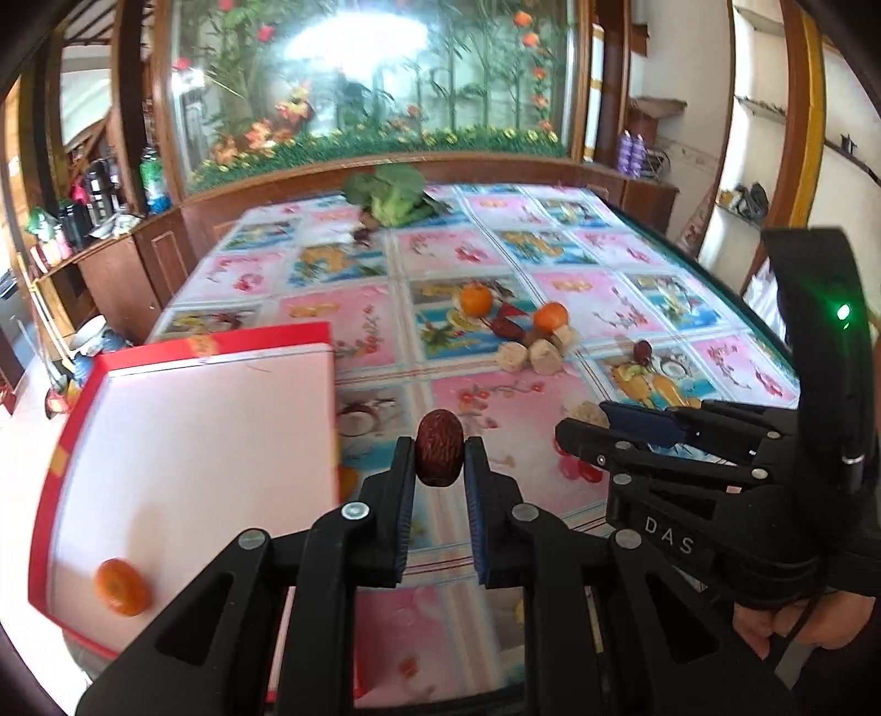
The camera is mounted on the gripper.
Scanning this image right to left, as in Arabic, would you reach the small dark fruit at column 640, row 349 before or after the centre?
before
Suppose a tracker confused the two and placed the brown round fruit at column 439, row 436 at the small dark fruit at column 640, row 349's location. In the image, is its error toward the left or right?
right
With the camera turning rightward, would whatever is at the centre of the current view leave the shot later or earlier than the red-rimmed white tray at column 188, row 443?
later
